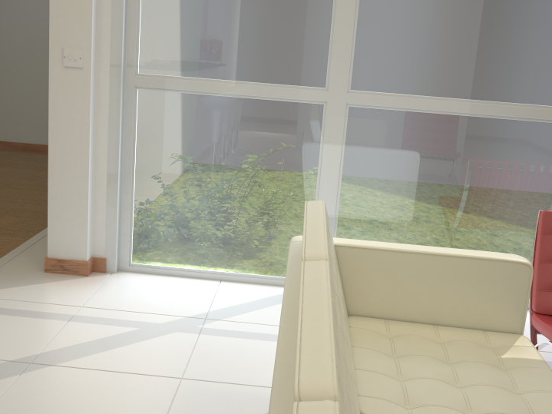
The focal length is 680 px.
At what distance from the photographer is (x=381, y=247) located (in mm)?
2735

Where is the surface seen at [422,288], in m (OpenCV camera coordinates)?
(0.59, 0.33, 2.75)

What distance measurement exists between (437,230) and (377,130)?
73 centimetres

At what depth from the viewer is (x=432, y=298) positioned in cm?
276

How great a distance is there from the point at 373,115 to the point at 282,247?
3.30 feet

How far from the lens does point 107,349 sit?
10.9 feet

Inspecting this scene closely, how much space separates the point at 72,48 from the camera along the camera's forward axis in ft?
13.0

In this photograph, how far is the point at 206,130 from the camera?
165 inches

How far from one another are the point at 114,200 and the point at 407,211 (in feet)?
6.02

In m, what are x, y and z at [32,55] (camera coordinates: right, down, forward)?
(-2.95, -1.84, 8.17)

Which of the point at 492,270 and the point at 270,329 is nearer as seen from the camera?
the point at 492,270

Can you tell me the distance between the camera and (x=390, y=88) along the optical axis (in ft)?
13.4

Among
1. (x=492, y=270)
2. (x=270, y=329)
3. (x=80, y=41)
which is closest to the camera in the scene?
(x=492, y=270)

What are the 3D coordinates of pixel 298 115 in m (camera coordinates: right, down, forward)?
(0.14, -0.56, 4.14)

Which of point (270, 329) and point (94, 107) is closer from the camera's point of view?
point (270, 329)

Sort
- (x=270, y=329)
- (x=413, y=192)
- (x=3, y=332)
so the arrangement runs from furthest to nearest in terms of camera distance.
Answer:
1. (x=413, y=192)
2. (x=270, y=329)
3. (x=3, y=332)

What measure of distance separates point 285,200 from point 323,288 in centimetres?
260

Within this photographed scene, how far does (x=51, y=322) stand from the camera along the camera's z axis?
3569mm

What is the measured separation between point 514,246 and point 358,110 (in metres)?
1.30

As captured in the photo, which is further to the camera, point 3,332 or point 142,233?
point 142,233

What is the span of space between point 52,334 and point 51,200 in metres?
1.05

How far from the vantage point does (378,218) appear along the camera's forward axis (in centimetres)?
426

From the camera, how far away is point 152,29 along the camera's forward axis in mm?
4073
